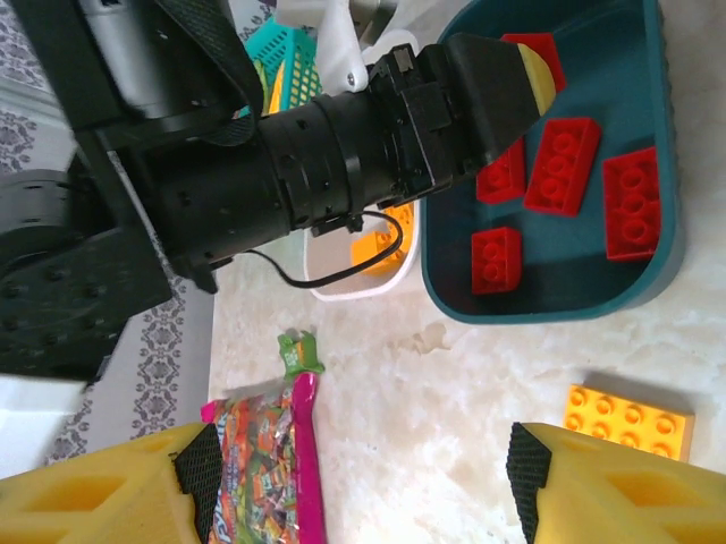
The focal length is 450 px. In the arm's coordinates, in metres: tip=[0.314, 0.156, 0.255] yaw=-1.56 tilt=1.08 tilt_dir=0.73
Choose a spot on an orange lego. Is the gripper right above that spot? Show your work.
Orange lego: at (598, 414)
Going straight down, the gripper lands at: (709, 415)
Error right in the image ≈ -0.050 m
Error up in the image ≈ 0.001 m
Image right, in the arm's axes = (cos(yaw), sin(yaw)) = (cos(-1.56), sin(-1.56)) = (0.011, -1.000)
Image up, in the arm's axes = (-sin(yaw), cos(yaw)) = (1.000, 0.011)
Move = error right × image right + error up × image up = -0.050 × (0.011, -1.000) + 0.001 × (1.000, 0.011) = (0.000, 0.050) m
Target = tip + move = (0.314, 0.156) + (0.000, 0.050) = (0.314, 0.206) m
Length of the move = √(0.000² + 0.050²) = 0.050 m
Lined up (within 0.02 m)? 0.050 ≥ 0.02, so no
